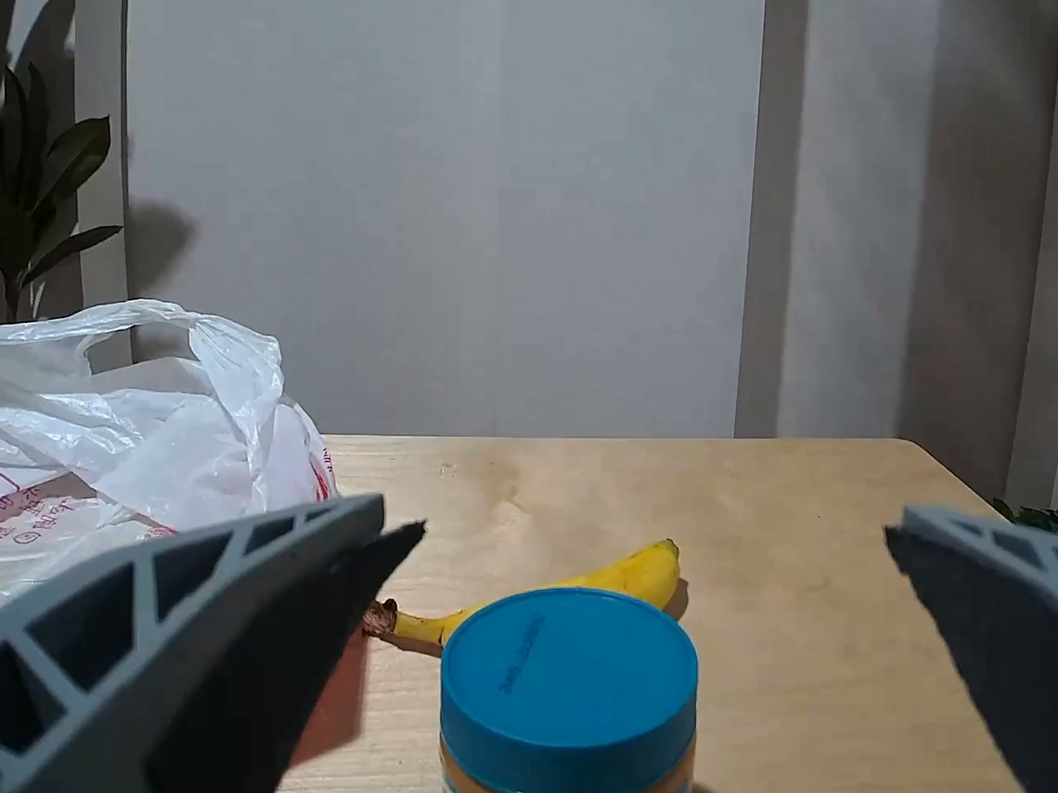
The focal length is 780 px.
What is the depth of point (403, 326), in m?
1.693
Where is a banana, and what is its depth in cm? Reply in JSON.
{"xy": [663, 576], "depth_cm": 38.0}
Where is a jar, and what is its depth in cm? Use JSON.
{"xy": [562, 687], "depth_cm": 20.5}
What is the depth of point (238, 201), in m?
1.596
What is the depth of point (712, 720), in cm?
31.8
